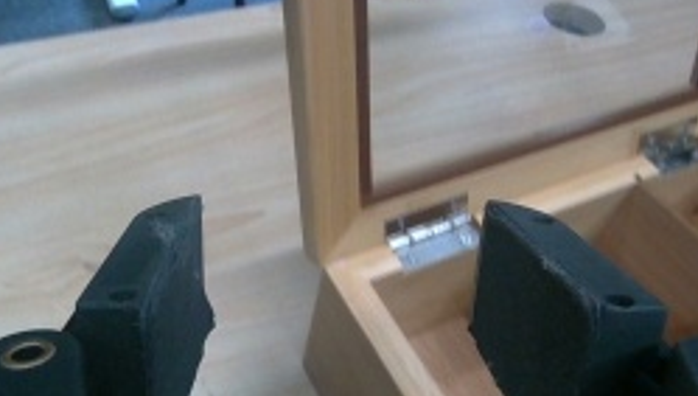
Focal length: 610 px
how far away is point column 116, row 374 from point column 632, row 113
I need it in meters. ~0.268 m.
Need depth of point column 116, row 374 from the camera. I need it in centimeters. ~7.3 cm.
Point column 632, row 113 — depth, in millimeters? ~285 mm.
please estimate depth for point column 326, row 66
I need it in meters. ~0.189 m.
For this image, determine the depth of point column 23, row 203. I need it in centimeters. ~30.6 cm.
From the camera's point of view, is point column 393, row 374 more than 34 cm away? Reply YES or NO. NO.
